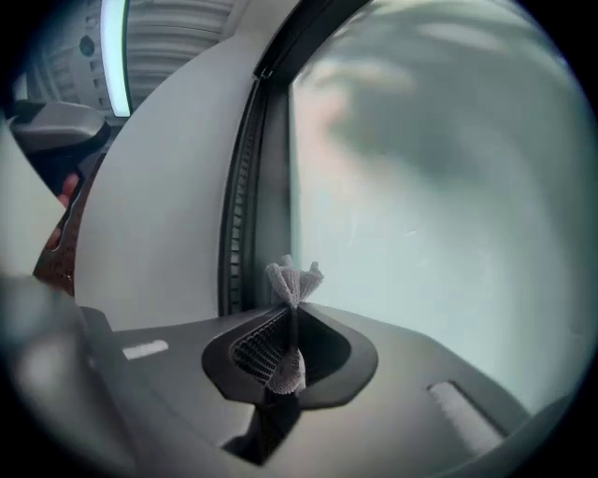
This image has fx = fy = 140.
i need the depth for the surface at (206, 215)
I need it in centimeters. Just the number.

23.1

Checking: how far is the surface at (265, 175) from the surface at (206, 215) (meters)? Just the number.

0.132

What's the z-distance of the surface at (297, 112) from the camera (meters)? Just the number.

0.241

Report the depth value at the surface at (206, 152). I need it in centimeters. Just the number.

24.4

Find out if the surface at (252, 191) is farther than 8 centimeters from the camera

Yes

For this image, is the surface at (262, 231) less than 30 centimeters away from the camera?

Yes

